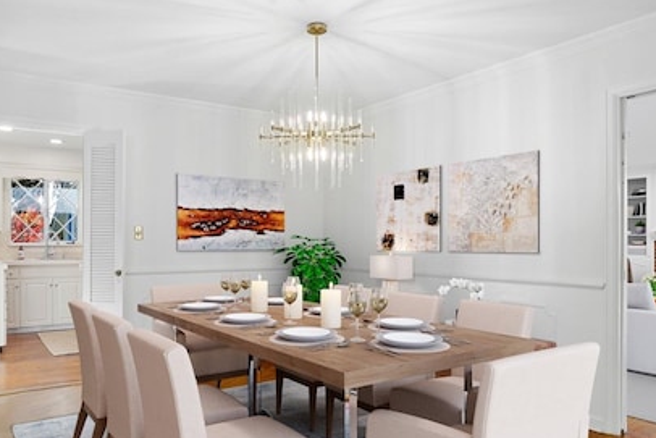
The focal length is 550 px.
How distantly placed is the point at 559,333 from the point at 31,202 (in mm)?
6541

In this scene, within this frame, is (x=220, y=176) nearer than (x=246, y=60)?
No

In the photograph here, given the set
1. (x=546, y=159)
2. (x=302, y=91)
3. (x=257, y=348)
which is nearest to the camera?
(x=257, y=348)

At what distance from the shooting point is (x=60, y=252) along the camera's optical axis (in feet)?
24.0

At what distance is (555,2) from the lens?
10.3 ft

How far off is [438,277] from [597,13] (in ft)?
7.25

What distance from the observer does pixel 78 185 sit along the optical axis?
750 centimetres

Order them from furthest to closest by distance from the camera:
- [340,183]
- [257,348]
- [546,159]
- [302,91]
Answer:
[340,183] → [302,91] → [546,159] → [257,348]

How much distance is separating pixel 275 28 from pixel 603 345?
280cm

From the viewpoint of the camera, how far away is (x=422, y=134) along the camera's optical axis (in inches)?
189

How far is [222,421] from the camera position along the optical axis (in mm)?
2278

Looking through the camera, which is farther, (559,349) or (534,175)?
(534,175)

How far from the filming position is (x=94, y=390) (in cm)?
252

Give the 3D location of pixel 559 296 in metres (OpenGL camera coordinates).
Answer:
(1.54, -0.52, -3.76)

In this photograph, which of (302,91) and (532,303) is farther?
(302,91)

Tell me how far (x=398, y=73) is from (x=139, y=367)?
3179 millimetres

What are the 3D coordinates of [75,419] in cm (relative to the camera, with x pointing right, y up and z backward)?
(-165, -131, -348)

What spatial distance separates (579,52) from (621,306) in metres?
1.63

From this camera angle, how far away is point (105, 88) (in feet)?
15.0

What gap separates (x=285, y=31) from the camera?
3.44 m

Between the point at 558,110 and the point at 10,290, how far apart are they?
627 centimetres

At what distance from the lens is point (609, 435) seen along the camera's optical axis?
3.40m

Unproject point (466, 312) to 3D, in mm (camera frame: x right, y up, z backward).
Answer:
(735, -504, -2984)
